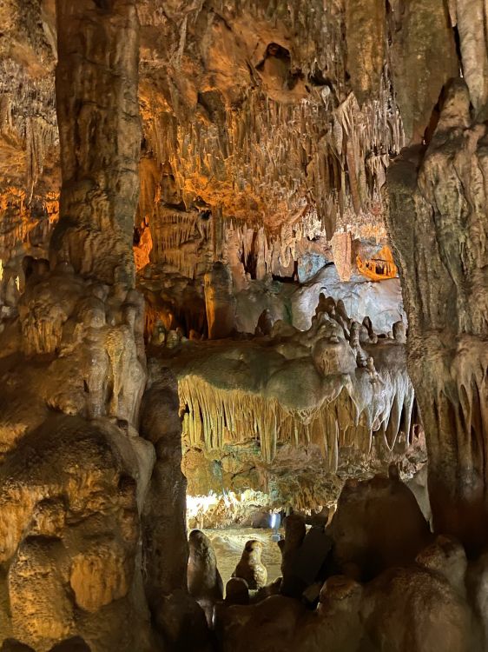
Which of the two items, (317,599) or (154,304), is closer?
(317,599)

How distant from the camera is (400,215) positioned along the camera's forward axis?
472 centimetres

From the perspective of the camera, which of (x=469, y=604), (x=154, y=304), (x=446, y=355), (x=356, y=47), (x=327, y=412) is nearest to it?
(x=469, y=604)

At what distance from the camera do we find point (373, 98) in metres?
7.60

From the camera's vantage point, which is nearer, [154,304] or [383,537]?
[383,537]

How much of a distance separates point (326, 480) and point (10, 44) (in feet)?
27.0

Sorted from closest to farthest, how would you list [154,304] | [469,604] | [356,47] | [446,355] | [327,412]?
[469,604]
[446,355]
[356,47]
[327,412]
[154,304]

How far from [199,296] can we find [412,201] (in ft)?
23.1

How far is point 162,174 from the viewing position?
11.6m

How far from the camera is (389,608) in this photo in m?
3.71

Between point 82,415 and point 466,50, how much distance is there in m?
3.63

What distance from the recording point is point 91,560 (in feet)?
12.5

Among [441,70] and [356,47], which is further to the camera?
[356,47]

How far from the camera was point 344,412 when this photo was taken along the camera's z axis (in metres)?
8.71

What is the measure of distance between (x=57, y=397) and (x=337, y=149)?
6.02m

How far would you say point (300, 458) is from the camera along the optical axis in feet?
34.8

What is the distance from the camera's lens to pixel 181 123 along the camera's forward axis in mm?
9305

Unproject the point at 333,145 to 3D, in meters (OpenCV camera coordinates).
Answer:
(1.20, -2.44, 8.96)

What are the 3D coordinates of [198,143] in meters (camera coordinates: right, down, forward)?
(-0.66, -2.63, 9.57)

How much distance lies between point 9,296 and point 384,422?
509 cm

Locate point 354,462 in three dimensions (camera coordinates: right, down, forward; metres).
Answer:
(1.72, 2.12, 10.28)

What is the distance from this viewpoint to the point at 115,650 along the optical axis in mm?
3822

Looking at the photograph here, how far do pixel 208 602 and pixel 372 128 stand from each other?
19.5ft
